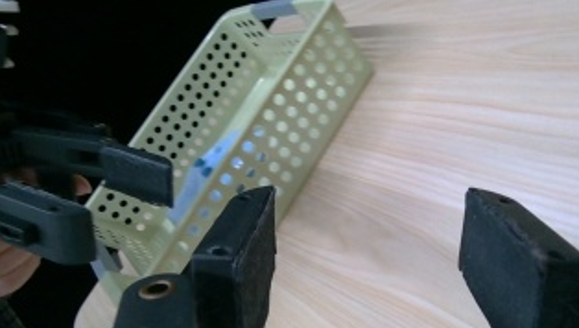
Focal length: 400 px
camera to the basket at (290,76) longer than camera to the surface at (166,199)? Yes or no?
yes

